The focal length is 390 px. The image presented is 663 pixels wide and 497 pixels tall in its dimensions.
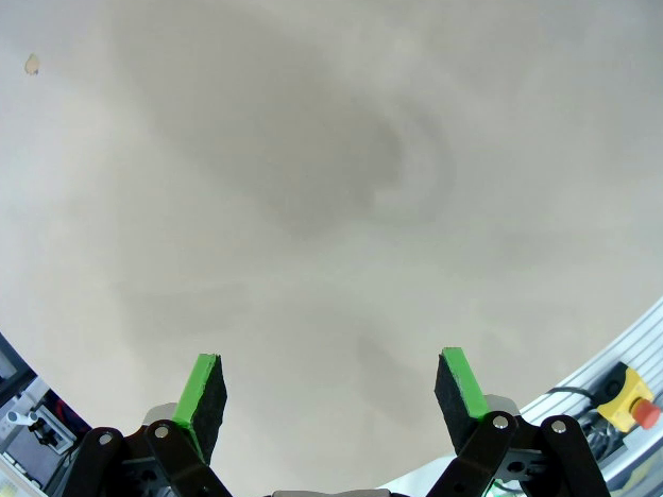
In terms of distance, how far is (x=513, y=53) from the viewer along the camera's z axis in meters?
0.206

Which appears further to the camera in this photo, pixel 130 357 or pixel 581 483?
pixel 130 357

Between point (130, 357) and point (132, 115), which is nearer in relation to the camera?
point (132, 115)

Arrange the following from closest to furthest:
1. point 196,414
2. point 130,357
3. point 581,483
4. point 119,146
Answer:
point 581,483, point 196,414, point 119,146, point 130,357

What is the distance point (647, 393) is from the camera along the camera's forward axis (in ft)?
1.282

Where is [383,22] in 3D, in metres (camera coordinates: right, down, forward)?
(0.031, -0.137, 0.205)

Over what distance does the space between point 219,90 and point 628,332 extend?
0.577 meters

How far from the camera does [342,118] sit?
0.226 meters

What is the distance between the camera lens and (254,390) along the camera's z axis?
298 mm

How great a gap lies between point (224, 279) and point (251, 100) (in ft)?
0.407

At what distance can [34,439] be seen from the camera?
1432mm

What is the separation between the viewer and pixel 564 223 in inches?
9.55

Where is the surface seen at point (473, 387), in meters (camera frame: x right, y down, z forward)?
(0.045, 0.044, 0.111)

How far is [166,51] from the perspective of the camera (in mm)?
212

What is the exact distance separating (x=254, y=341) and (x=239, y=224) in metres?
0.091

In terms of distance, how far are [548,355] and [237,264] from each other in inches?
10.25

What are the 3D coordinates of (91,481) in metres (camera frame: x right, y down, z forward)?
(-0.059, 0.057, 0.068)

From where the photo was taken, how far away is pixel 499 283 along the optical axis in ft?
0.851

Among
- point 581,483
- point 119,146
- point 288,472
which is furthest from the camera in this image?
point 288,472

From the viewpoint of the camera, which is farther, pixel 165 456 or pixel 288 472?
pixel 288 472

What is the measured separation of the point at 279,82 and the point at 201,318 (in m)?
0.177

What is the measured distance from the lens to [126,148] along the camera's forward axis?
23.4 centimetres

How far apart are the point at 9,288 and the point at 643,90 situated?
1.884 feet
